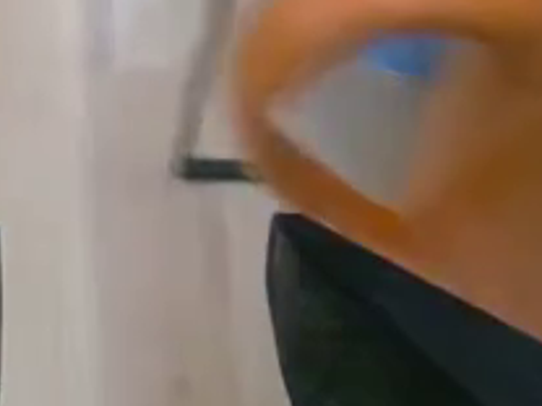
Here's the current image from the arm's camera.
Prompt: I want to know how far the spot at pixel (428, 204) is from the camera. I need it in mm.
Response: Close to 128 millimetres.

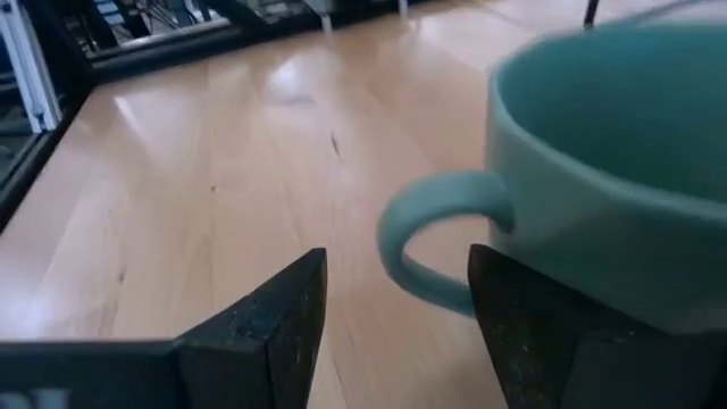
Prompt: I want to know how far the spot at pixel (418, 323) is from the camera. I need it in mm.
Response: Close to 151 millimetres.

